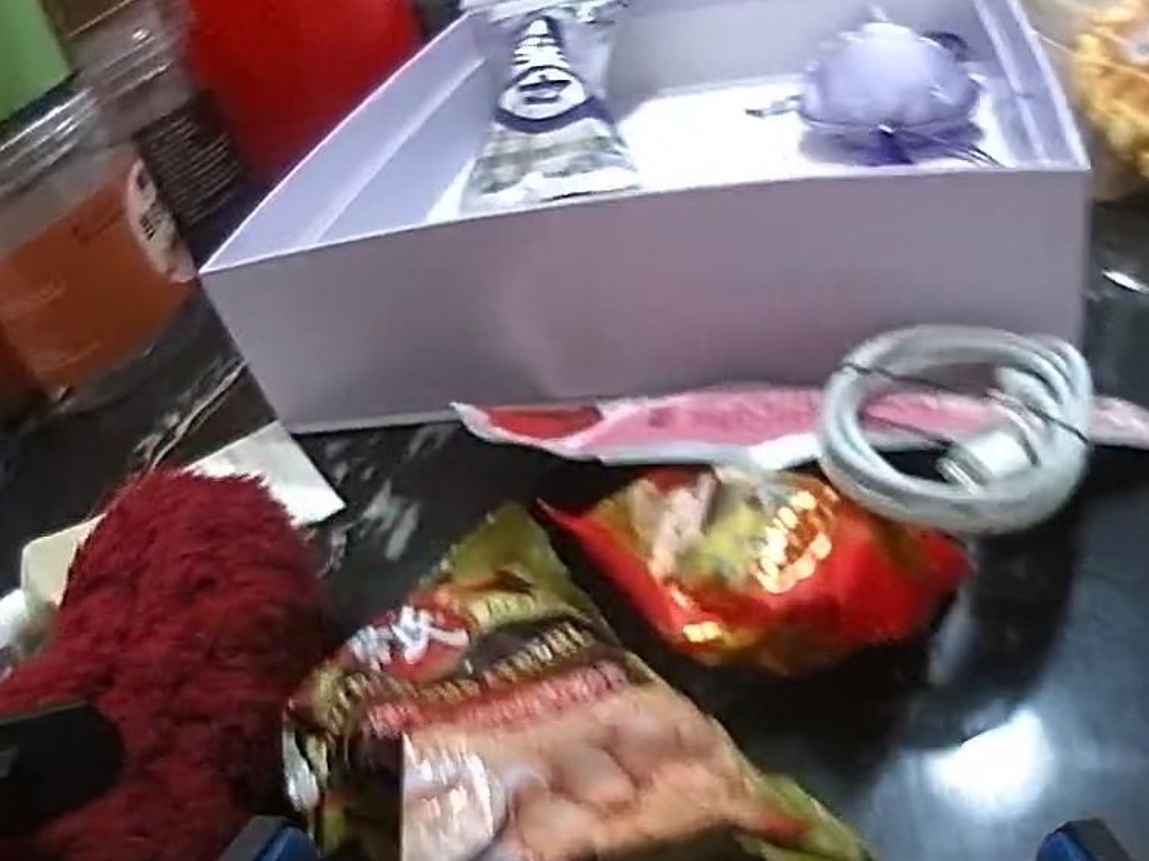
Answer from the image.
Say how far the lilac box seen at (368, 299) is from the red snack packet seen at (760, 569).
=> Estimated: 13.1 centimeters.
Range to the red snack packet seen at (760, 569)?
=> 15.5 centimeters from the camera.
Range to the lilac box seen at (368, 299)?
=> Approximately 22.3 centimeters.
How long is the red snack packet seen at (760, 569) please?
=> It's 6.2 centimeters long.
